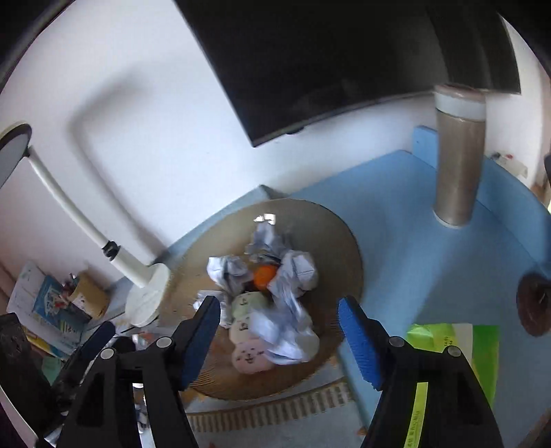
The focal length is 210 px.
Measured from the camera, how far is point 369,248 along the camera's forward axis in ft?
0.92

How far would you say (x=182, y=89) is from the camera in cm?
25.2

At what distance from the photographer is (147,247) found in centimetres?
43.7

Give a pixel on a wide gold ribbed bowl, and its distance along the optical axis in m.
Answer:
(338, 227), 0.234 m

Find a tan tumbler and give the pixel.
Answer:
(458, 152)

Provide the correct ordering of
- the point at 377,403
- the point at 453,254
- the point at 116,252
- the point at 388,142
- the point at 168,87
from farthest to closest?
1. the point at 388,142
2. the point at 116,252
3. the point at 168,87
4. the point at 453,254
5. the point at 377,403

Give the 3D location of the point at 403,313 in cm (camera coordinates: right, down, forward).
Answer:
(14.6, 8.1, 20.6)

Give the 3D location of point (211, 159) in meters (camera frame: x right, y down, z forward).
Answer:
(-0.120, -0.152, 0.350)

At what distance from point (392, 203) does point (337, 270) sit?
0.599ft

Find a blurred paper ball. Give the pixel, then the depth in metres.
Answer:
(286, 327), 0.181 metres

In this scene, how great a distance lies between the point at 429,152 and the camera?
0.32 meters

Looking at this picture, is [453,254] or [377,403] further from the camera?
[453,254]

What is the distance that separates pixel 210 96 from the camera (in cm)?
27.4

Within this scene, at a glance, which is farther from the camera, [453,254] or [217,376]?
[453,254]

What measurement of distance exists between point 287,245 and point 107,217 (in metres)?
0.40

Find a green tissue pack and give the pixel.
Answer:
[482,348]

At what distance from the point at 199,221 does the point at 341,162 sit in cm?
32.5

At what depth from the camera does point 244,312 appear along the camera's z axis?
25.1 cm

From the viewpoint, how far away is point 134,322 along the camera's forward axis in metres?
0.34

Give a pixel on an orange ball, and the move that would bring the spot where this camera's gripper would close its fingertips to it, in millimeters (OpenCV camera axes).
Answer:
[264,276], offset (-18, 7, 149)

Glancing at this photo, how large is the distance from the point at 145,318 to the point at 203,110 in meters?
0.39

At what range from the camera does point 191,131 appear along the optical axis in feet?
1.01
